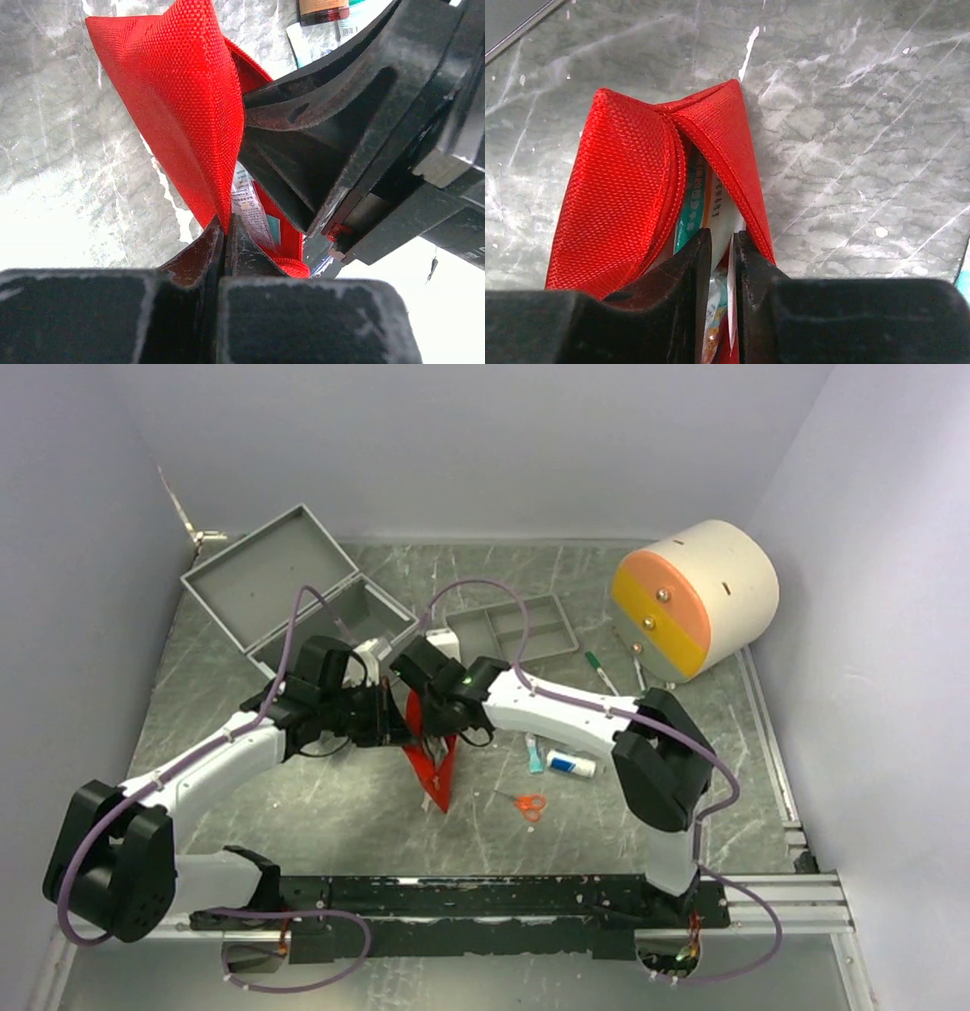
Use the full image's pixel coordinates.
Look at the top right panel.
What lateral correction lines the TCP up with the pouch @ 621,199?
Looks like 1.2 inches to the left.
